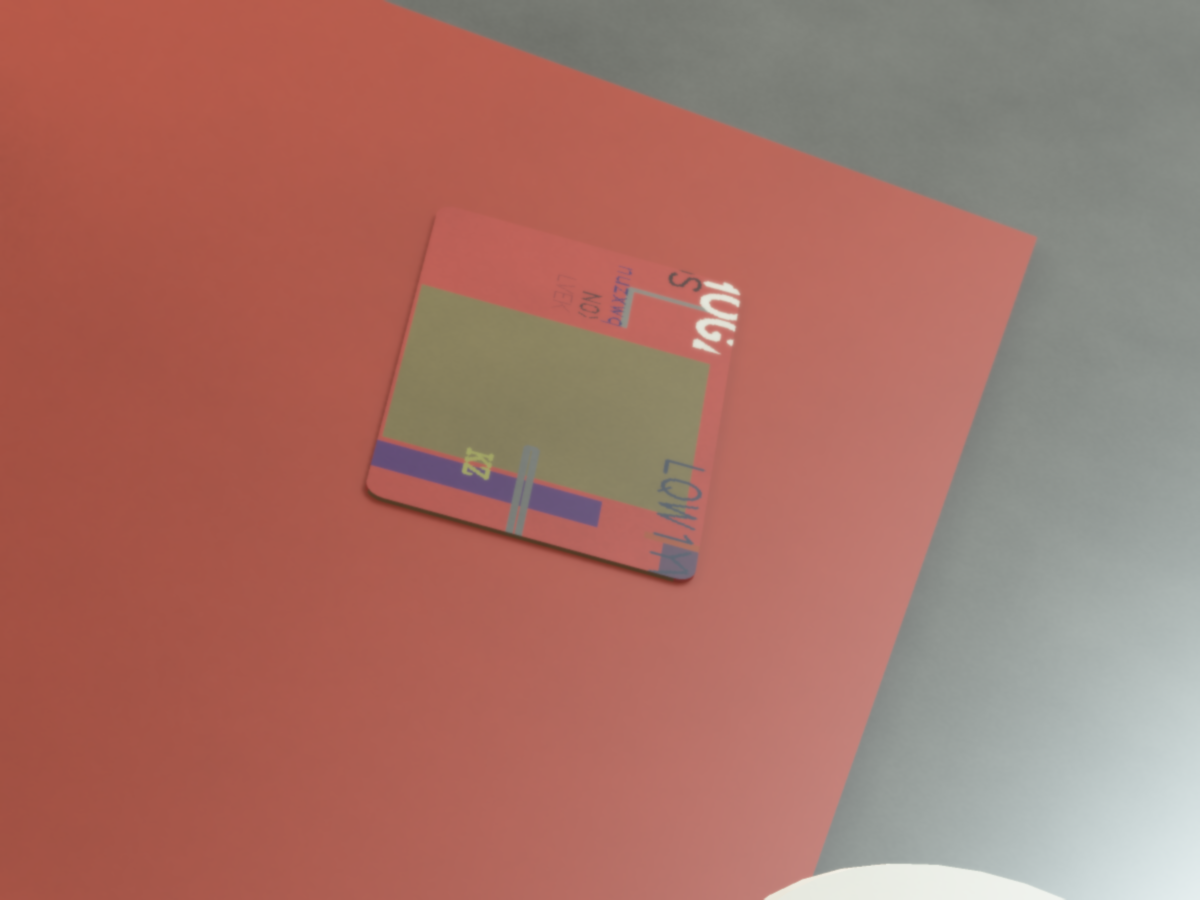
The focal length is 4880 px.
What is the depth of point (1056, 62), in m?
0.936
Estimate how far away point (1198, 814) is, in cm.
76.2
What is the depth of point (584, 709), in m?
0.740
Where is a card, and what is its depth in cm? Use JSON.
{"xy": [558, 395], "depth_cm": 80.1}
